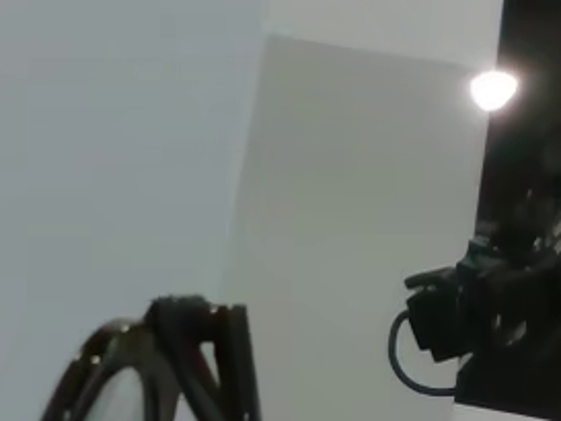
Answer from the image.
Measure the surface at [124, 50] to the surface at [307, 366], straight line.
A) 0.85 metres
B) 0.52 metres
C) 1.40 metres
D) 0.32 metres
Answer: A
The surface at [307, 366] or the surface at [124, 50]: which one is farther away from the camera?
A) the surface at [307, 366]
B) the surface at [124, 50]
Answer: A
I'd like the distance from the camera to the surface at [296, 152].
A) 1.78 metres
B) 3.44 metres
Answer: A
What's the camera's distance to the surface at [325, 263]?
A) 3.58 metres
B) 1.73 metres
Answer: B
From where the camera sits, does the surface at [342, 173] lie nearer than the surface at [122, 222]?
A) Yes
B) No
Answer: B
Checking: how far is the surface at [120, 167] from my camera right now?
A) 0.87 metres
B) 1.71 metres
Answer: A
